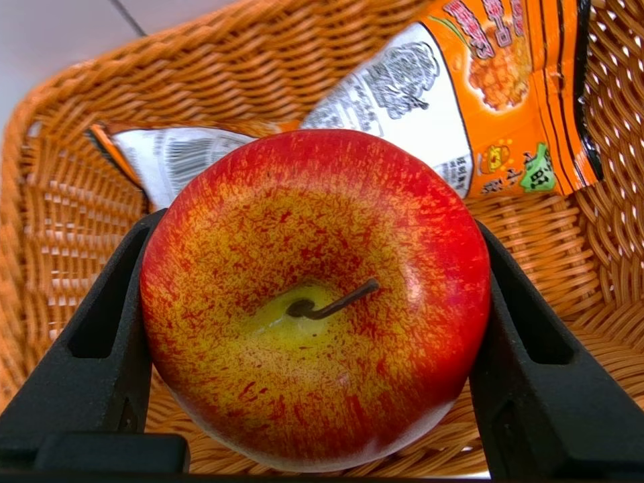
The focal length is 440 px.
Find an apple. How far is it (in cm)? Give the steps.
Position in the image: (315, 263)
Opposite edges: (174, 395), (462, 203)
Size in pixels = sqrt((462 - 174)^2 + (395 - 203)^2) = 346 px
True size ≈ 6.7 cm
Distance = focal length * true size / size in pixels = 440 * 6.7 / 346 = 8.5 cm
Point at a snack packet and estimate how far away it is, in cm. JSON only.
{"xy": [464, 92], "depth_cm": 16.9}
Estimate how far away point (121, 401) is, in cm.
7.1
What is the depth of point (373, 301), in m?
0.078
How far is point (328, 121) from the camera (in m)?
0.176
